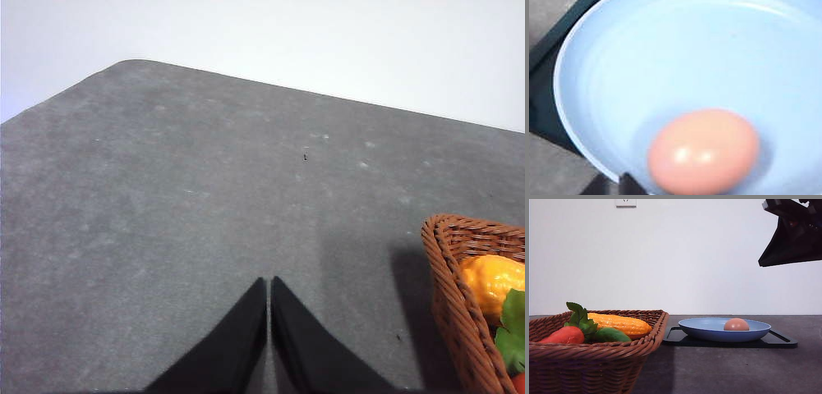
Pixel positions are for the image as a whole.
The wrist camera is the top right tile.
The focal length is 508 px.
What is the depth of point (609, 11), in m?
0.35
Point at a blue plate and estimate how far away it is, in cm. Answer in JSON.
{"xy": [749, 35], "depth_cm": 34.8}
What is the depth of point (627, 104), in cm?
31.8
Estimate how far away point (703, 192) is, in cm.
24.6
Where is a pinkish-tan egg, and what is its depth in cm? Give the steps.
Pixel: (703, 153)
Edge pixels: (650, 171), (757, 135)
Apparent size = √((757 − 650)² + (171 − 135)²) = 113 px
Physical size ≈ 5.8 cm
Distance from the camera = focal length × physical size ÷ apparent size = 508 × 5.8 ÷ 113 = 26.1 cm
